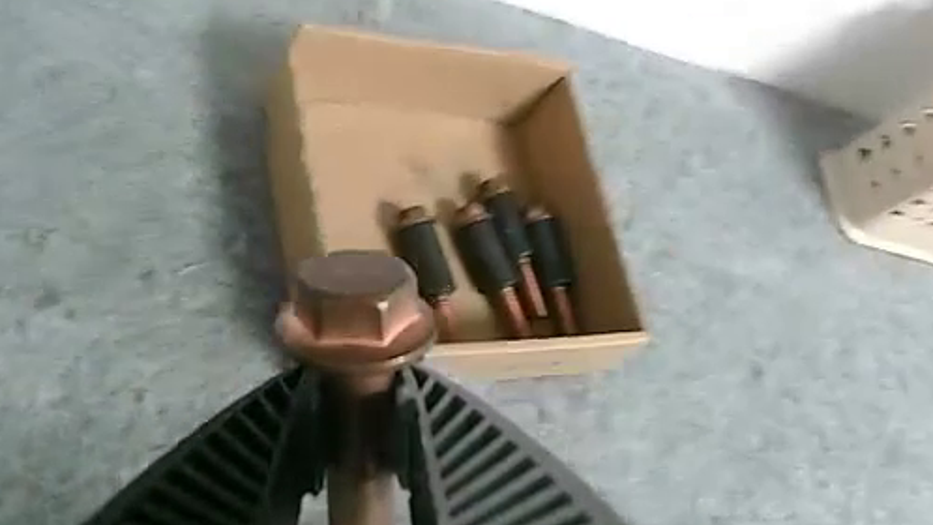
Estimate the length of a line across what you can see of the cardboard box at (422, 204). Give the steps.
Physical size ≈ 16.4 cm
Opposite edges: (272, 183), (612, 231)
Apparent size = √((612 − 272)² + (231 − 183)²) = 343 px
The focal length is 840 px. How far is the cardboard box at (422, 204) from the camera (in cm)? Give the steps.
Distance = focal length × physical size / apparent size = 840 × 16.4 / 343 = 40.2 cm
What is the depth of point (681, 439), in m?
0.430
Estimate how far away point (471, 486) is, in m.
0.096
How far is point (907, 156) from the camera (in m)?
0.531
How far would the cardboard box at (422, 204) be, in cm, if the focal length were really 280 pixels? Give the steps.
Distance = focal length × physical size / apparent size = 280 × 16.4 / 343 = 13.4 cm
